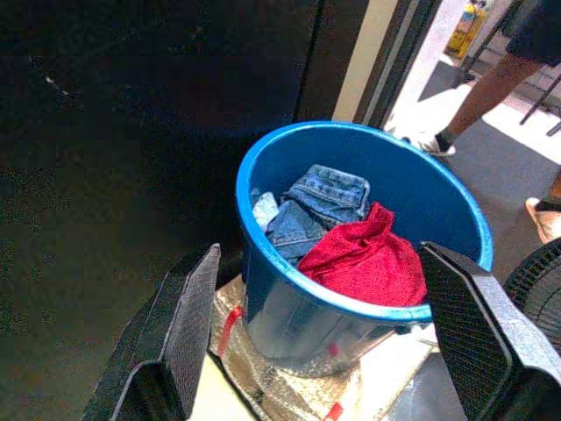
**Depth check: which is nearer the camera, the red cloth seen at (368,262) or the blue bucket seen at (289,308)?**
blue bucket

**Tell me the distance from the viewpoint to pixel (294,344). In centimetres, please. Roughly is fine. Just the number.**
44

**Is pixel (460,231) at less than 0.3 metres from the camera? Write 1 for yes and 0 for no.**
0

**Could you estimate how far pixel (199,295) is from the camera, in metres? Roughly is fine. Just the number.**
0.09

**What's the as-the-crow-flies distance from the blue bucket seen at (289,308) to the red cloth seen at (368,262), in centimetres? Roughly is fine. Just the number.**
16

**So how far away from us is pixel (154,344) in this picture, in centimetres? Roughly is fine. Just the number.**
7

